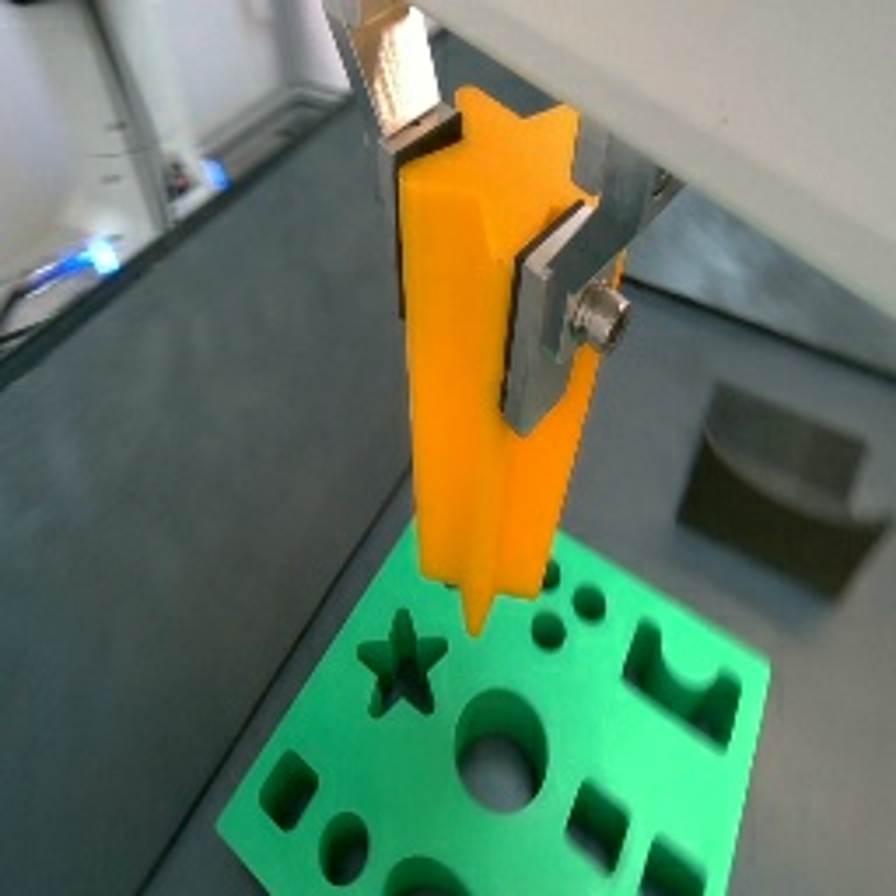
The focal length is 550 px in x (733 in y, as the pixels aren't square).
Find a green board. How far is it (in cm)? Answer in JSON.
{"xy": [666, 827], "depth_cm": 28.0}
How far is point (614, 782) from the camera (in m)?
0.292
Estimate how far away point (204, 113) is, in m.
0.920
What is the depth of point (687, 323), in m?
0.573
